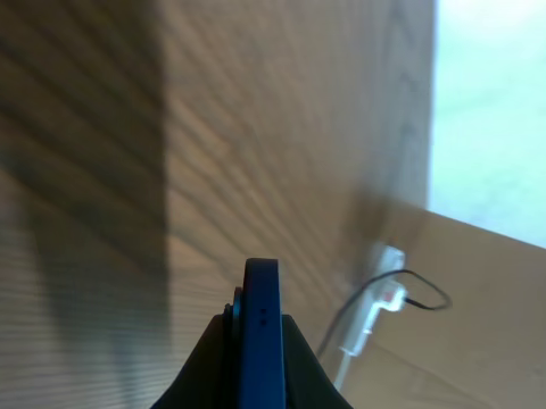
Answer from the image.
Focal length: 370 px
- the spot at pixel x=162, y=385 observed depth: 202 mm
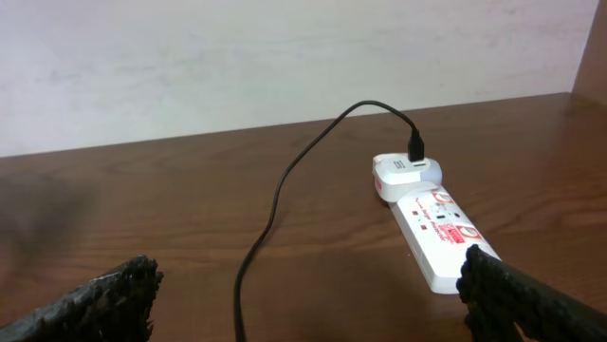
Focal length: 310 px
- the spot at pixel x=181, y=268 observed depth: 325 mm
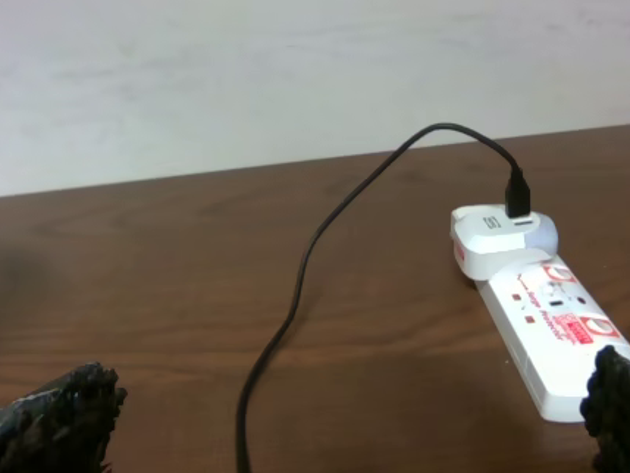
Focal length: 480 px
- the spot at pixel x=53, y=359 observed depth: 367 mm
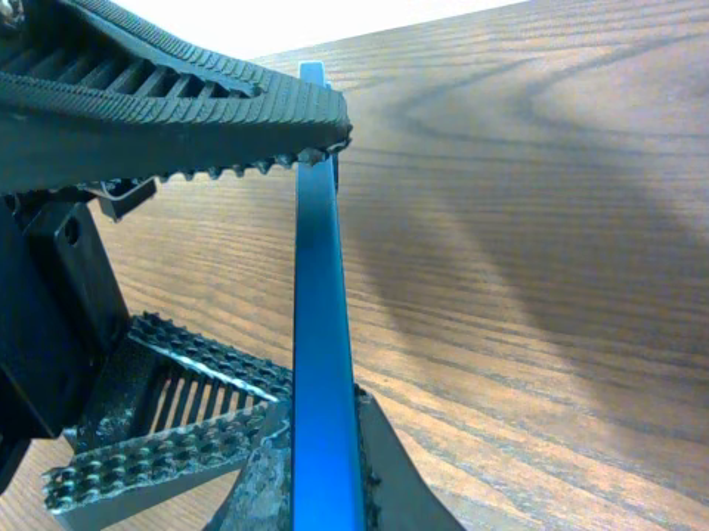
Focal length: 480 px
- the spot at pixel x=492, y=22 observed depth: 380 mm
